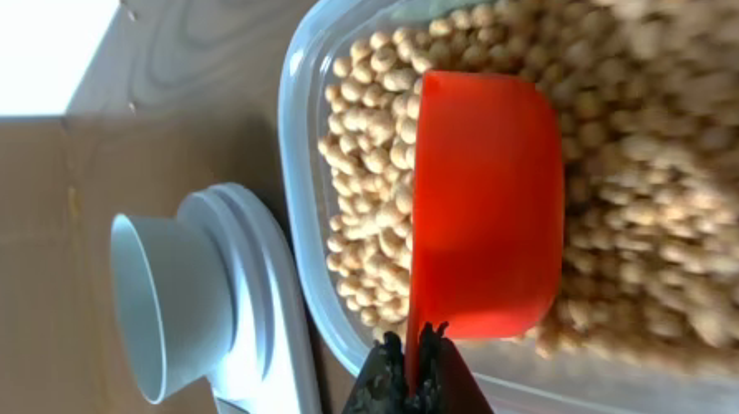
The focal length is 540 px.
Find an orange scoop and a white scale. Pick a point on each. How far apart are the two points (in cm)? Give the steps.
Orange scoop: pixel (489, 171), depth ≈ 10.5 cm
White scale: pixel (264, 385), depth ≈ 34.5 cm
Gap across the image ≈ 16.5 cm
Depth gap = 34.5 - 10.5 = 24.0 cm
Total distance = √(gap across the image² + depth gap²) = √(16.5² + 24.0²) = 29.1 cm
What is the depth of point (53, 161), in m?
1.000
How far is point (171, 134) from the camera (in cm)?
50.6
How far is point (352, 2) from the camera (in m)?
0.145
